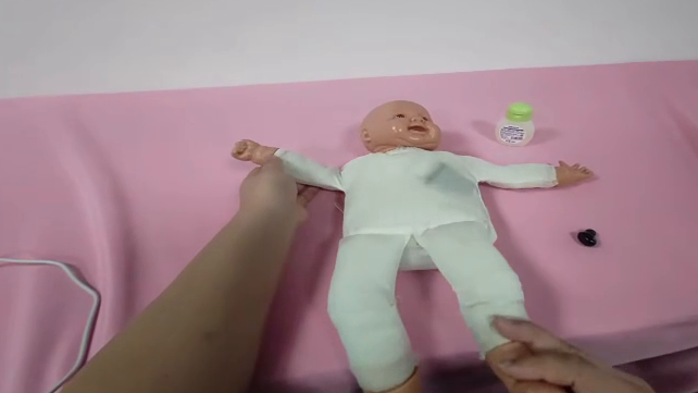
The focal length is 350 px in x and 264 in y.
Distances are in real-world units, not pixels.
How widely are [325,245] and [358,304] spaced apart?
0.466ft

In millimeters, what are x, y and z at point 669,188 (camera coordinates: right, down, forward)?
(443, -9, 436)

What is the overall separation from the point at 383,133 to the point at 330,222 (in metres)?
0.170

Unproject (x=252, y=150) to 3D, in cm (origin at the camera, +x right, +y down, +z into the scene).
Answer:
(-12.9, -8.5, 48.6)

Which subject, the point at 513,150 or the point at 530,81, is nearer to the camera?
the point at 513,150

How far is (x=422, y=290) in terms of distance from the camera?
383mm

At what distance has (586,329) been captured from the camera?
0.350 m

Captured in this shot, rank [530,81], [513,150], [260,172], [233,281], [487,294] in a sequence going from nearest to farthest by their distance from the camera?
[487,294], [233,281], [260,172], [513,150], [530,81]

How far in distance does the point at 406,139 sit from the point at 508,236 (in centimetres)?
20.3

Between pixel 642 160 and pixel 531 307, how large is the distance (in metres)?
0.364

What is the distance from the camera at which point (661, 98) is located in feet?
2.003

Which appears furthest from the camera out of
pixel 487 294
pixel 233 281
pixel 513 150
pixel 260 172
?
pixel 513 150

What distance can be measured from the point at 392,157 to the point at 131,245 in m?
0.347

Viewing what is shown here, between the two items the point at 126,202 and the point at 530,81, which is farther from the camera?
the point at 530,81

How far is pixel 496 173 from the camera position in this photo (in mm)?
445

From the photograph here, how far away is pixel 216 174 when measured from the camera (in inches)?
23.42

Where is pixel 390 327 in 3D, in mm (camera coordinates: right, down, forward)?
(36, 132, 314)

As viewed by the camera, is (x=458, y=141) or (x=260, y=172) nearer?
(x=260, y=172)

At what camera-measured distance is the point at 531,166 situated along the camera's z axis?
0.446 meters

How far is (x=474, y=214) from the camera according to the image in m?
0.384

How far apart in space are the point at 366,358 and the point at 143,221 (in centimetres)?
37.5

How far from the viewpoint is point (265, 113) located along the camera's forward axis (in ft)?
2.446

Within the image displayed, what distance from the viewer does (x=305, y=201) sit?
0.500m
